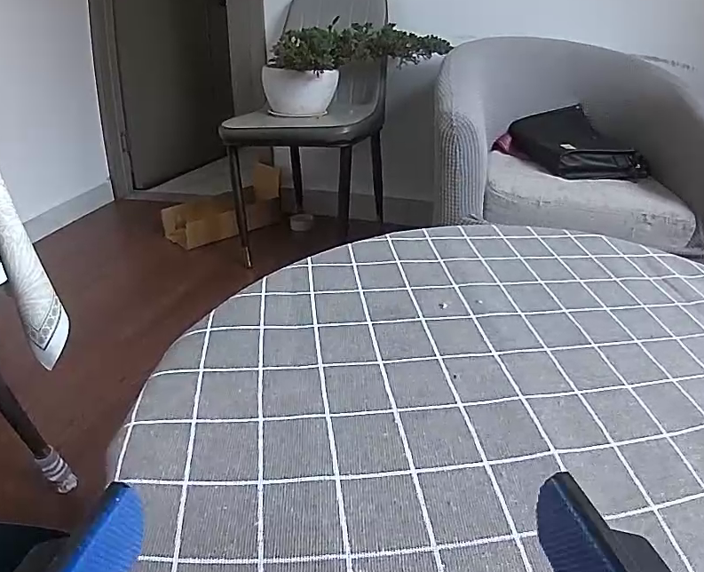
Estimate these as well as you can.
Q1. Which is at less depth: the point at <334, 557> or the point at <102, 352>?
A1. point at <334, 557>

Q2. Is the point at <573, 341> or the point at <114, 325> the nearer one?
A2. point at <573, 341>

Q3. Tell me the distance from the viewpoint to the point at <184, 47>. Give it in cm.
A3. 250.1

Q4. What depth does the camera see the point at <100, 567> at, in cm?
A4. 8.5

Q5. Where along the depth axis is the point at <204, 467>, counting from the camera, in cm?
A5. 22.3

